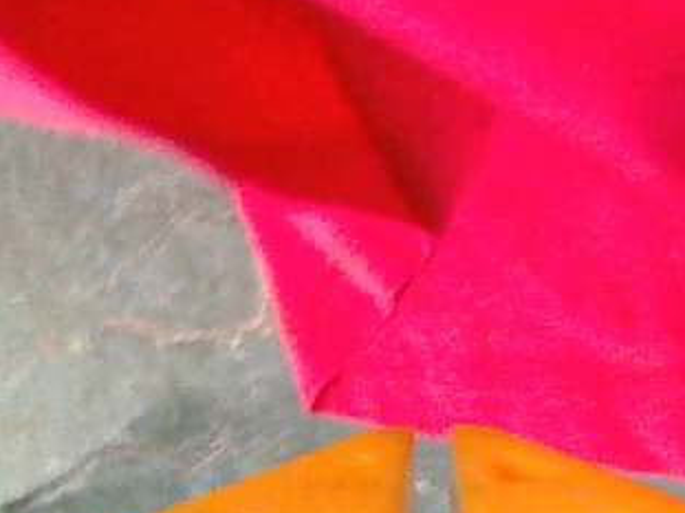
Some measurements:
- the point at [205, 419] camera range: 10.9in
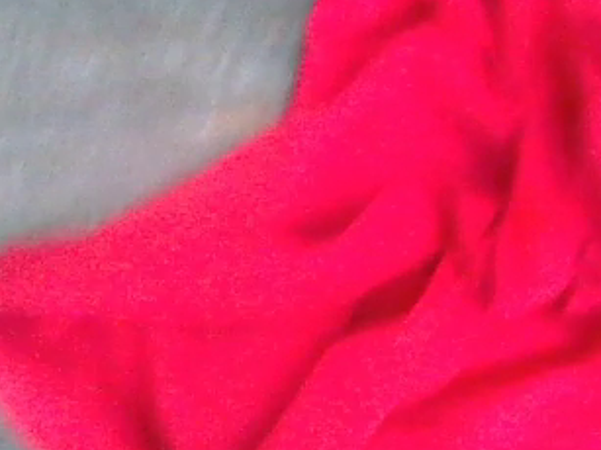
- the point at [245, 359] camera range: 9.7in
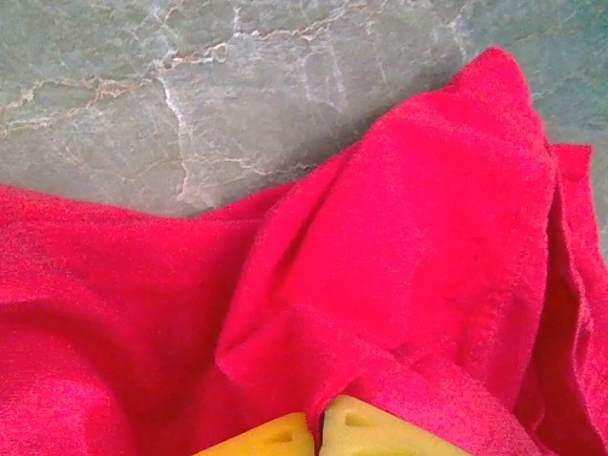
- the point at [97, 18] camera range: 5.7in
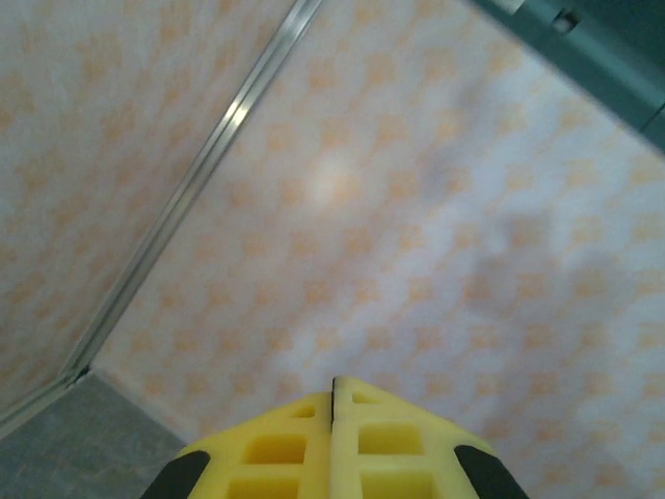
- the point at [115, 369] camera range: 32.8in
